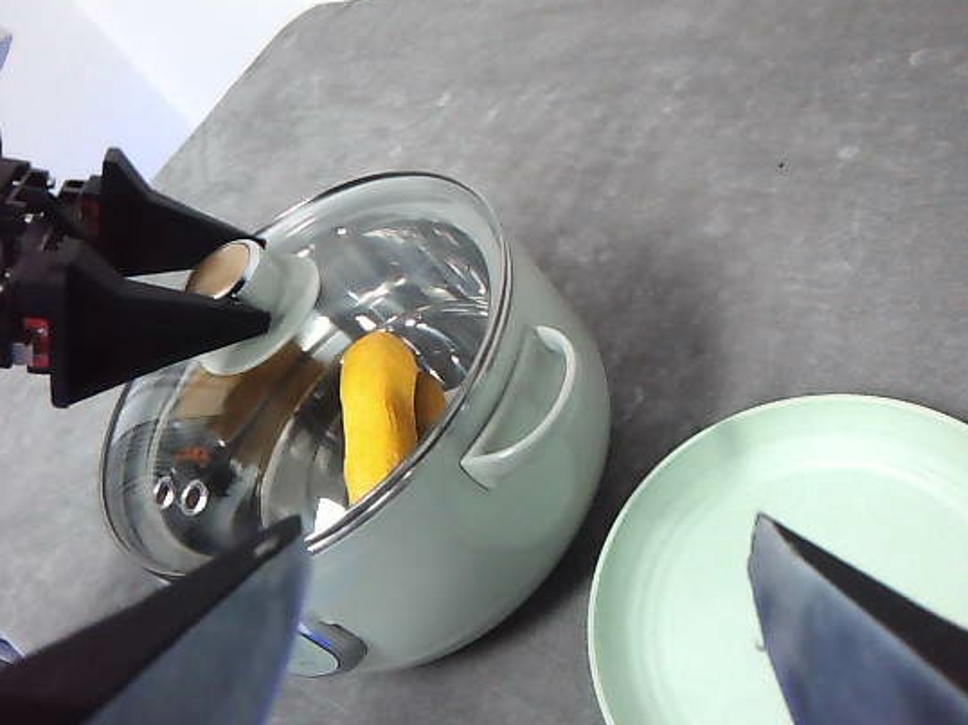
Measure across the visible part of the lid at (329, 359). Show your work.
Real span ≈ 23.7 cm
Edge pixels: (150, 568), (472, 194)
Span in the image = √((472 - 150)² + (568 - 194)²) = 494 px
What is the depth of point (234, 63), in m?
1.260
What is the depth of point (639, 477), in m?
0.436
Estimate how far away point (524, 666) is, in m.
0.407
